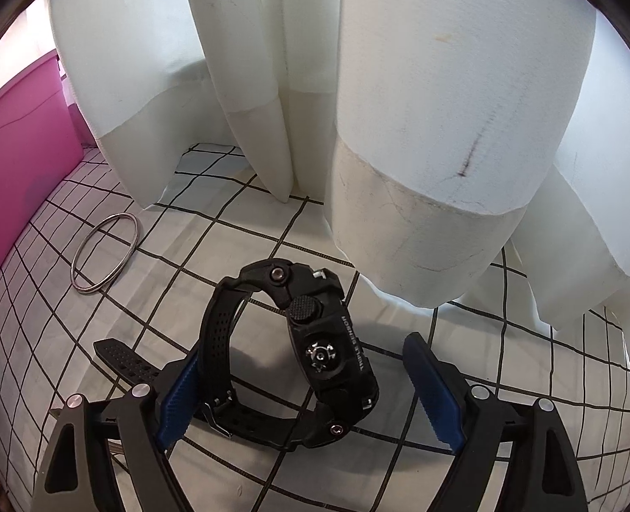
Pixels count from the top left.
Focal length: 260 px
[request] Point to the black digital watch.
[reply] (x=336, y=362)
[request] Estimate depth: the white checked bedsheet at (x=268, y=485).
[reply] Roughly 7.7 cm.
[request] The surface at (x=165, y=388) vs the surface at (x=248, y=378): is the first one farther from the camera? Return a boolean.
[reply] false
